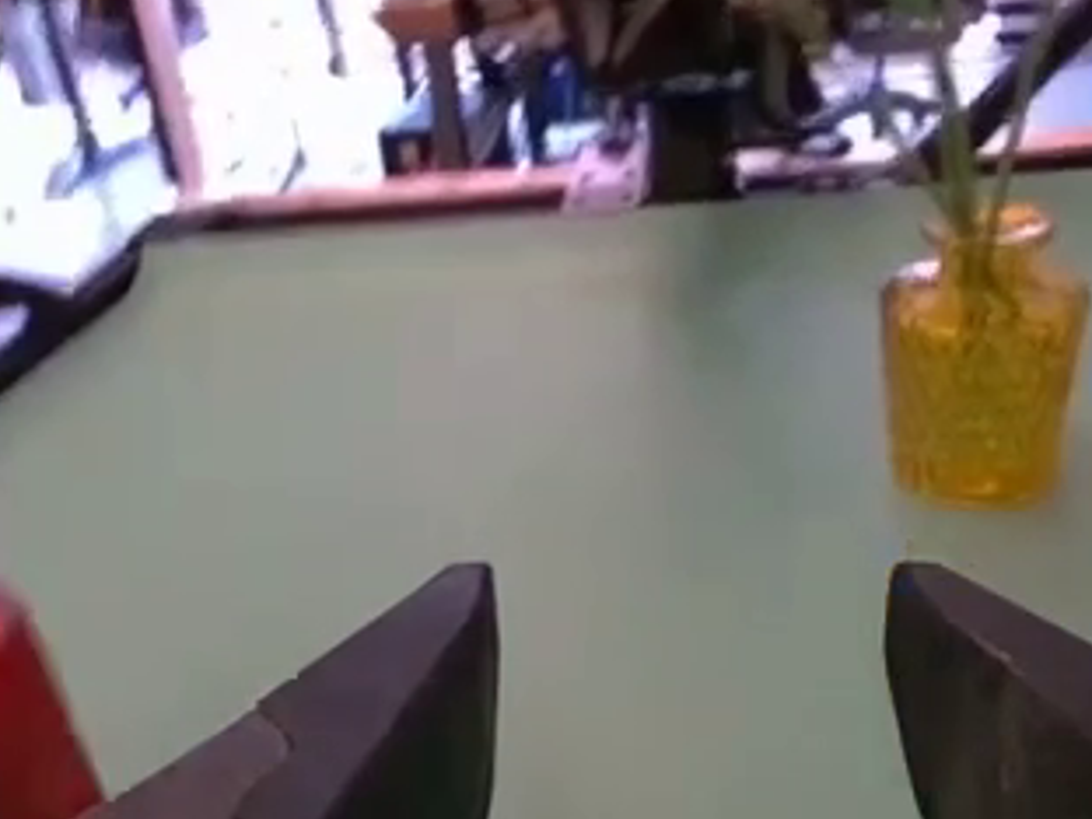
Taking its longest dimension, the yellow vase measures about 0.09 meters.
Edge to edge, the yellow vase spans 0.06 meters.
